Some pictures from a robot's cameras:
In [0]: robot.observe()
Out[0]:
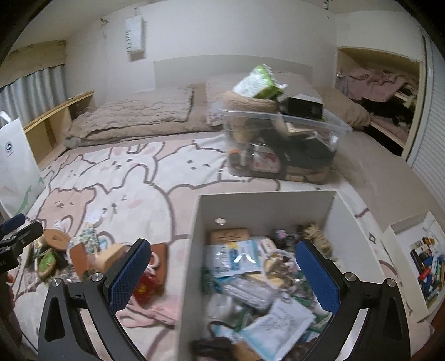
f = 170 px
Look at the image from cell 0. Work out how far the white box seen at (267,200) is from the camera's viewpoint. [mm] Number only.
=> 293
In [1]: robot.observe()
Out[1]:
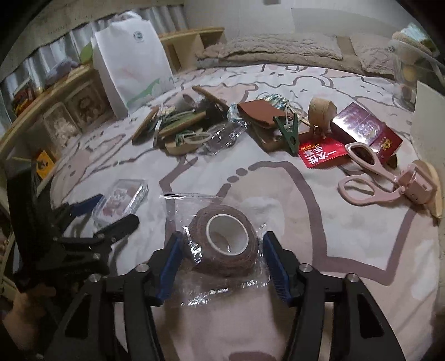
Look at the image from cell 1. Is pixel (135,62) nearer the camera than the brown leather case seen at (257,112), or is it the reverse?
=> brown leather case seen at (257,112)
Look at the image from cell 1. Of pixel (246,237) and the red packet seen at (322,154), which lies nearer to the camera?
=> pixel (246,237)
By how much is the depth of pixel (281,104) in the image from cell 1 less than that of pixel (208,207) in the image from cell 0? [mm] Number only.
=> 66
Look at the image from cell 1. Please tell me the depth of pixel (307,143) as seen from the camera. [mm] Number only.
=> 193
